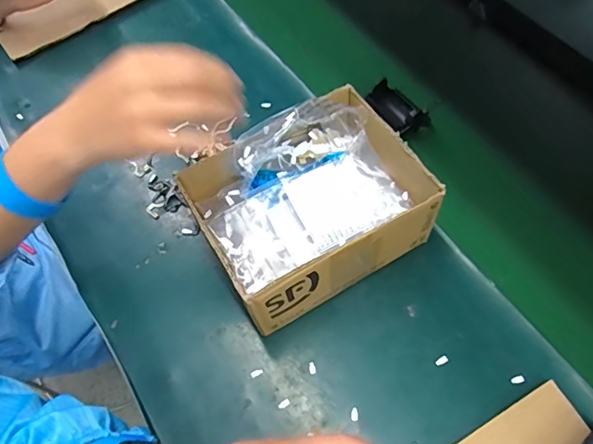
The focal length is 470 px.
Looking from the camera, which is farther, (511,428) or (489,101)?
(489,101)

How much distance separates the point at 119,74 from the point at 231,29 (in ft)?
1.192

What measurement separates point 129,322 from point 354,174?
26.3 cm

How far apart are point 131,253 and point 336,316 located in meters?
0.227

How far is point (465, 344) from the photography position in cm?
43.7

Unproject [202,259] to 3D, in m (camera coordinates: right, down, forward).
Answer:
(-0.098, 0.040, 0.495)

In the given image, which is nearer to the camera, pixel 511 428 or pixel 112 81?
pixel 112 81

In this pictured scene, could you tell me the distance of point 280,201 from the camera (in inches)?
16.91

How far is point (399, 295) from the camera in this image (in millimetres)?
463

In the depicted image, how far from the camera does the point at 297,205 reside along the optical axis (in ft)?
1.381

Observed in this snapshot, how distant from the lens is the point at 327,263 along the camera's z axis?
385mm

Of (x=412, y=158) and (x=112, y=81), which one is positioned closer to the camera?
(x=112, y=81)

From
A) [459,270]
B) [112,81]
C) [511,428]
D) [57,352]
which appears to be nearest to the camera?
[112,81]

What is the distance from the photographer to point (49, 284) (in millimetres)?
668

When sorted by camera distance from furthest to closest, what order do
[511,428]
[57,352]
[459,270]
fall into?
[57,352]
[459,270]
[511,428]

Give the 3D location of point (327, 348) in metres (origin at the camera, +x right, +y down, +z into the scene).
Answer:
(0.029, 0.121, 0.444)

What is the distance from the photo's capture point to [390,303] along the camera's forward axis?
1.509ft

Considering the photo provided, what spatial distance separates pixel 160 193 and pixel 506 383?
0.408 m

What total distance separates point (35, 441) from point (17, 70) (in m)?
0.542

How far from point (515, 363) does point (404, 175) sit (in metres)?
0.201

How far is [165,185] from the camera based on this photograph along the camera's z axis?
0.544 m

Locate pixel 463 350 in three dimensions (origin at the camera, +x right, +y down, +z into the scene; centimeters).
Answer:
(15.7, 12.1, 43.4)

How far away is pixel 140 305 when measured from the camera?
18.76 inches
